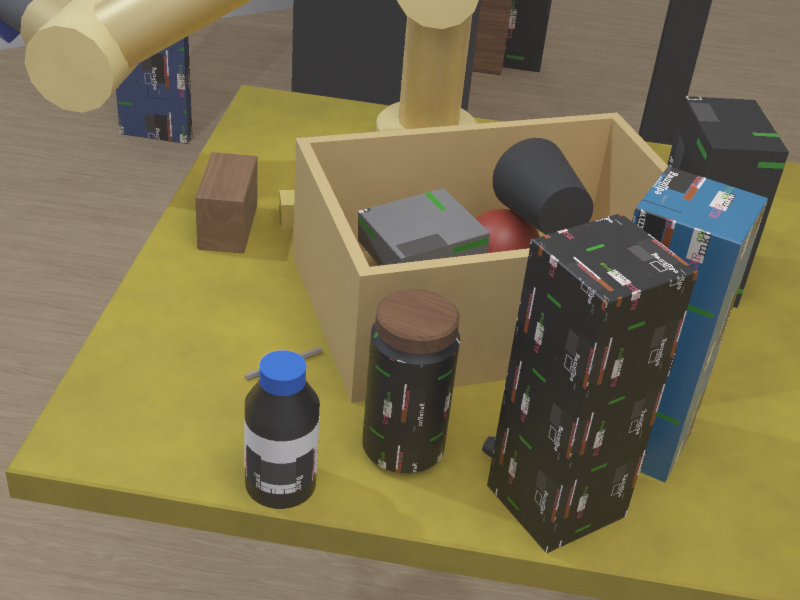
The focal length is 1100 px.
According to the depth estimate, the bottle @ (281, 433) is 71 cm from the camera.
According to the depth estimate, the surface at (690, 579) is 73 cm from the camera.
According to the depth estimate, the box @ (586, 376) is 65 cm from the camera.
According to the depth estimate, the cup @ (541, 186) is 88 cm from the camera.
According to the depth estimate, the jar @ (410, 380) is 73 cm from the camera.
